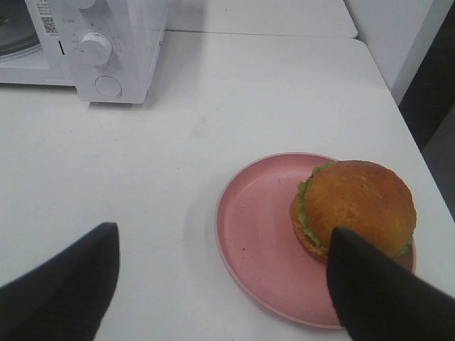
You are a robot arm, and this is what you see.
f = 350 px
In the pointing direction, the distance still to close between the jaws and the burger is 17.2 centimetres.
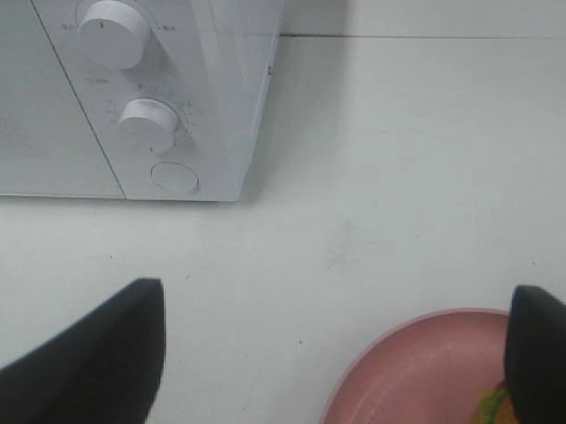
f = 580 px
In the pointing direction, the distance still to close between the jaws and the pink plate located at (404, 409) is 19.0 centimetres.
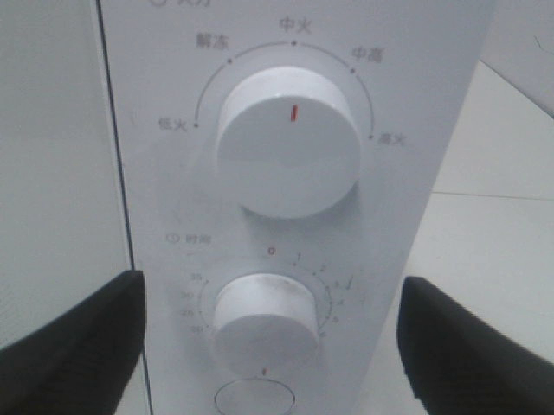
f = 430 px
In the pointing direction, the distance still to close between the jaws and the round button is 4.6 centimetres.
